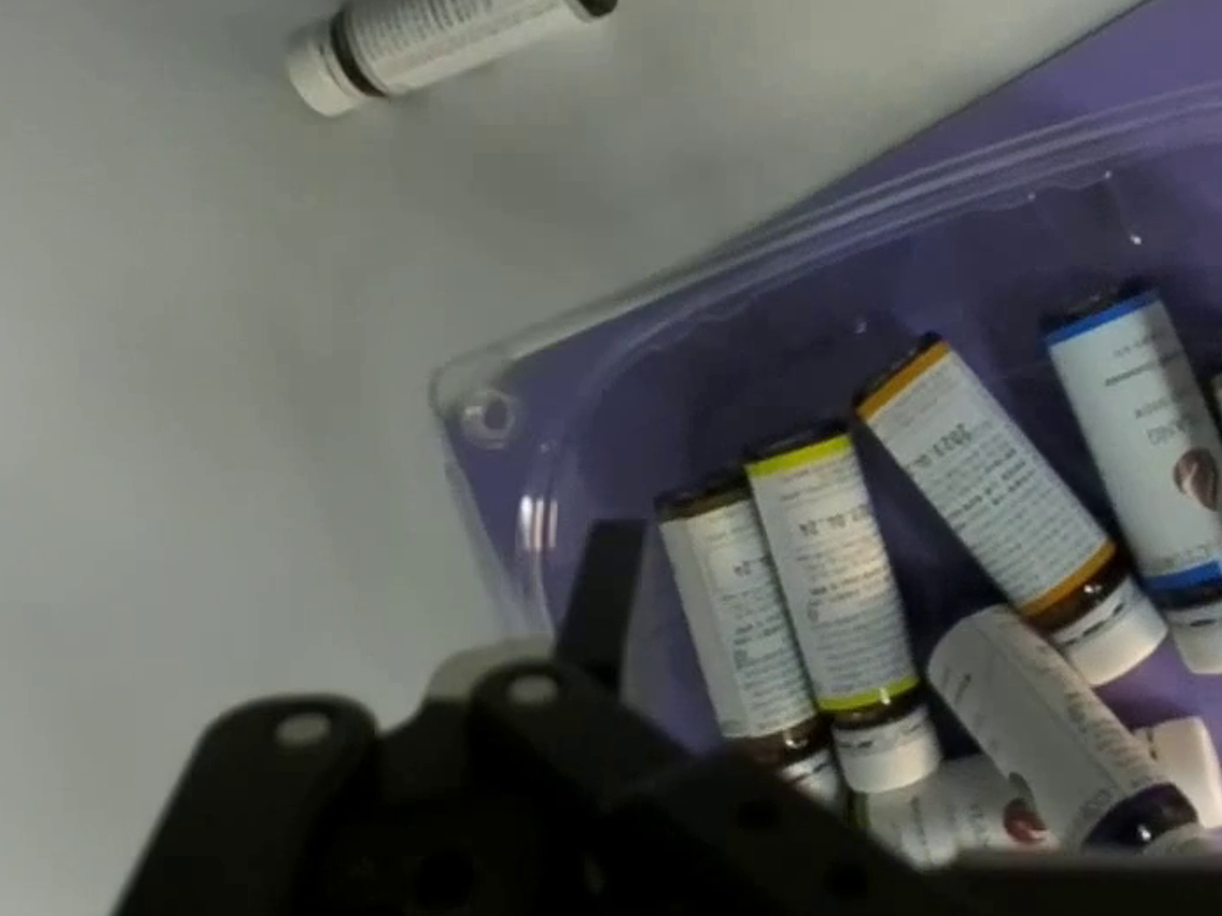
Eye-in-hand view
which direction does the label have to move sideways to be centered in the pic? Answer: left
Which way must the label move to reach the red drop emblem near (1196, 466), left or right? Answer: right
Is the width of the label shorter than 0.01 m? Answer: Nope
